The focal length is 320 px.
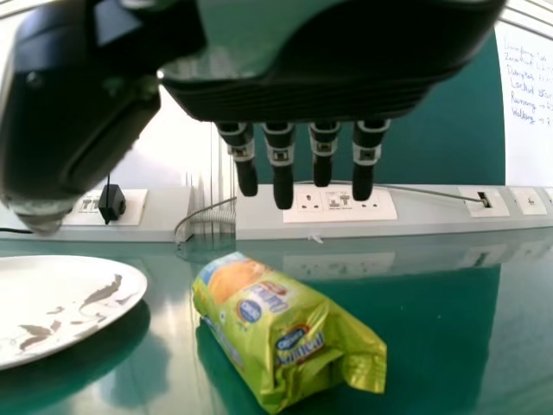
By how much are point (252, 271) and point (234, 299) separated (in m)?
0.026

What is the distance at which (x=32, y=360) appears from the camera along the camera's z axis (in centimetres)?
12.7

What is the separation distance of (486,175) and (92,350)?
80.6cm

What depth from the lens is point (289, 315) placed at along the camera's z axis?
0.410ft

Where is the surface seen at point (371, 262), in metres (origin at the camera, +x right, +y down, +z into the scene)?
(0.095, 0.068, 0.393)

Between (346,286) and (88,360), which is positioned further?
(346,286)

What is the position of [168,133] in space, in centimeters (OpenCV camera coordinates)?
(-26.0, -15.2, 62.5)

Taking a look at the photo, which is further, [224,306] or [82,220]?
[82,220]

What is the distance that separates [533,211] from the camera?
25.07 inches

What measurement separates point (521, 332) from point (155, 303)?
0.942 feet

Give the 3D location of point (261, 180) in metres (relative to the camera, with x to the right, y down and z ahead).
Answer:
(-0.069, -0.056, 0.650)

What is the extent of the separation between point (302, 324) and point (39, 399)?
0.139 metres

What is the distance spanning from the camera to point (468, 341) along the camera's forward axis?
186 mm

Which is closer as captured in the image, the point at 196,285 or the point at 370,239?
the point at 196,285

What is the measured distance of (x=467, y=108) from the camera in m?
0.680

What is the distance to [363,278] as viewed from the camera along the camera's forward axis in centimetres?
32.7

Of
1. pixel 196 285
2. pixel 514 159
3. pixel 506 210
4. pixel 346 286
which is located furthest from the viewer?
pixel 514 159

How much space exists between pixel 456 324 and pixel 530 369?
68 mm

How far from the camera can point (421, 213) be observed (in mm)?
603

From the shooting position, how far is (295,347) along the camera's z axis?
0.395 ft

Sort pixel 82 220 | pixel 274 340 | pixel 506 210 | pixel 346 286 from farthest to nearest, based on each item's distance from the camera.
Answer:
pixel 506 210
pixel 82 220
pixel 346 286
pixel 274 340

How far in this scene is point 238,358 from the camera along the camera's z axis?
0.135 metres

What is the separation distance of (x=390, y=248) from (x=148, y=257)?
1.163 ft
